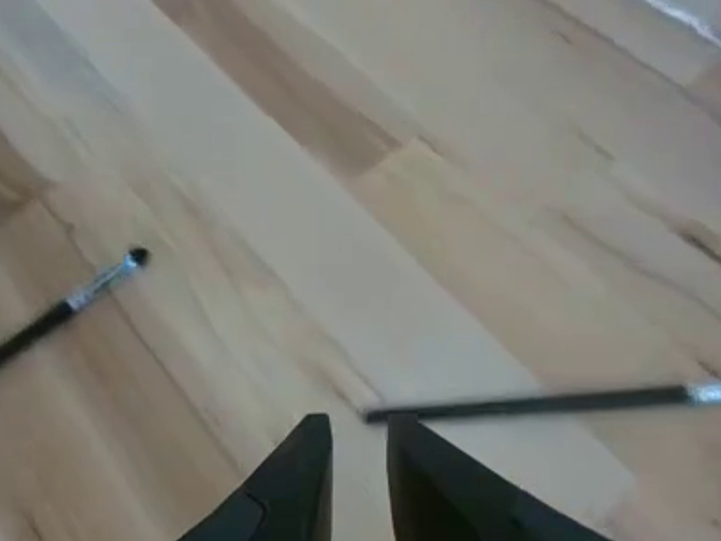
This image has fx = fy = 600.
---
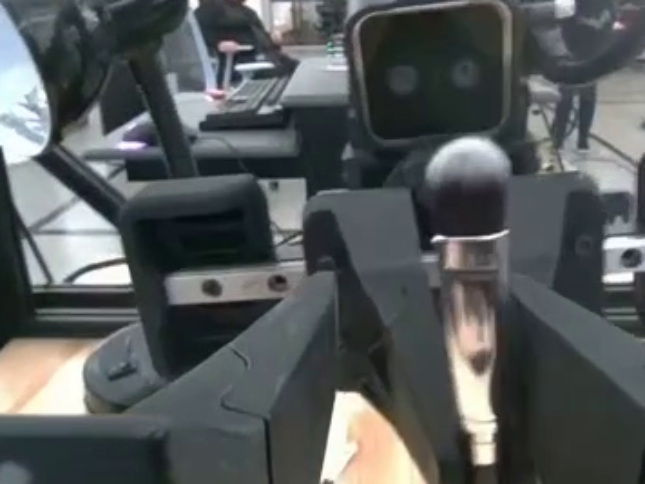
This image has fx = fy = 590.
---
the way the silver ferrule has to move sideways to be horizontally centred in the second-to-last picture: left.
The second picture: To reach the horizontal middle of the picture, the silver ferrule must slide left.
